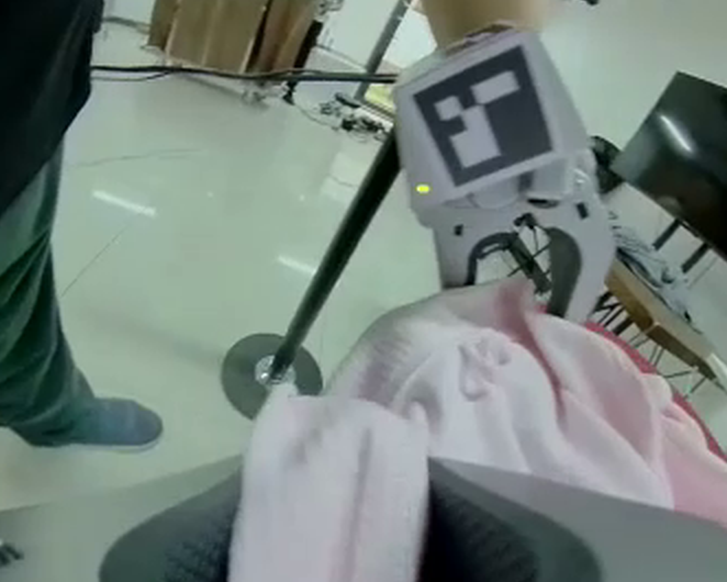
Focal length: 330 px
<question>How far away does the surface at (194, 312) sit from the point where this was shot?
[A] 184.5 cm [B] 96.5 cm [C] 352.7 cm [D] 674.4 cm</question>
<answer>B</answer>
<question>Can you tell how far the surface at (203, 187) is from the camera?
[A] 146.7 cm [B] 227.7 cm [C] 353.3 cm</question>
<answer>A</answer>
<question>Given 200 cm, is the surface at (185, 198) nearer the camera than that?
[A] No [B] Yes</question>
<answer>B</answer>
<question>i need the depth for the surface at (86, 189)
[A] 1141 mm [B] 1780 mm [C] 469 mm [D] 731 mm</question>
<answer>A</answer>
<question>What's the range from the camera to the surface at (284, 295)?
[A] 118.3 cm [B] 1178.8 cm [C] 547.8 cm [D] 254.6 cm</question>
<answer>A</answer>
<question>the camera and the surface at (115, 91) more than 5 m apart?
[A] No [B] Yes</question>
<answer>A</answer>
